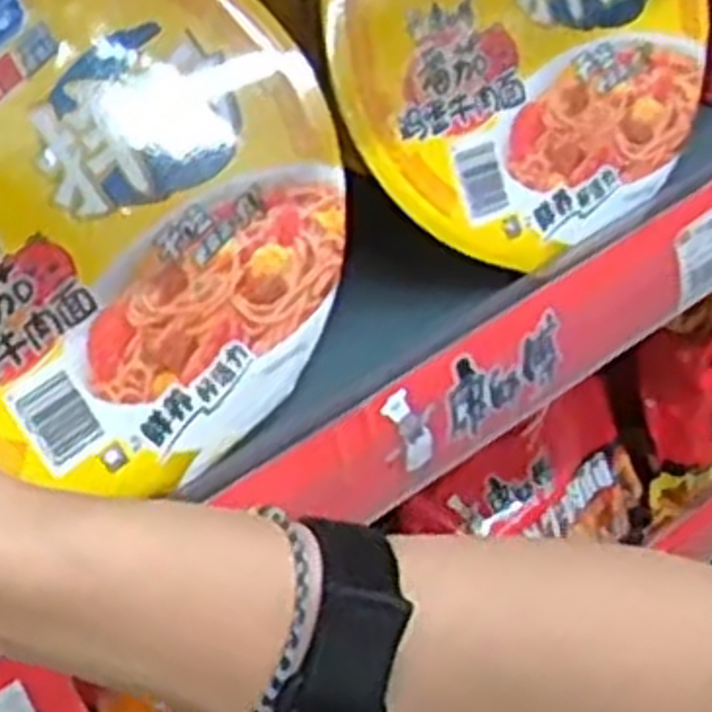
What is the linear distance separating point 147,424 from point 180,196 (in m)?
0.077

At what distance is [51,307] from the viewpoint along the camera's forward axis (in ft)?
1.295

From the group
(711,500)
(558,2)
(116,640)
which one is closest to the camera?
(116,640)

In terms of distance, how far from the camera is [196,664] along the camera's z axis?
31.2 cm

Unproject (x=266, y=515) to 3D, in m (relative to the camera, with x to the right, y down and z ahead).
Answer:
(-0.024, 0.043, 0.333)

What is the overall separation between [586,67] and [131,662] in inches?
11.87

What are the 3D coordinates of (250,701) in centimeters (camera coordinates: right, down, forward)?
(-2.7, 8.8, 31.8)

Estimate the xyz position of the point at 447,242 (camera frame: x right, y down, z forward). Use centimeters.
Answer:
(3.3, -4.2, 46.1)

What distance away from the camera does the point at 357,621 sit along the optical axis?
0.315 m

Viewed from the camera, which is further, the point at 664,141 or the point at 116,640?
the point at 664,141

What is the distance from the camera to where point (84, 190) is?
1.307 feet

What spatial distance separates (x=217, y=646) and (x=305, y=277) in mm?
155

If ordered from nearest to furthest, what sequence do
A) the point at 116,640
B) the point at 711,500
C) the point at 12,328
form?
the point at 116,640
the point at 12,328
the point at 711,500

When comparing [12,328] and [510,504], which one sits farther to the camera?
[510,504]

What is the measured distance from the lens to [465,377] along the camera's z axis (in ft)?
1.559

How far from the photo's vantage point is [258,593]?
313 mm

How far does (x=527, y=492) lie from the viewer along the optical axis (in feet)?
2.184

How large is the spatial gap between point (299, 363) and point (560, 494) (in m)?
0.288

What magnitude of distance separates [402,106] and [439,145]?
2.0 centimetres

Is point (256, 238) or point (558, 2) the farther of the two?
point (558, 2)

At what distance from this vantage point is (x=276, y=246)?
0.425m

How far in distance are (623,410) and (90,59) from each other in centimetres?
42.1

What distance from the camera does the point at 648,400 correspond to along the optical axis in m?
0.716
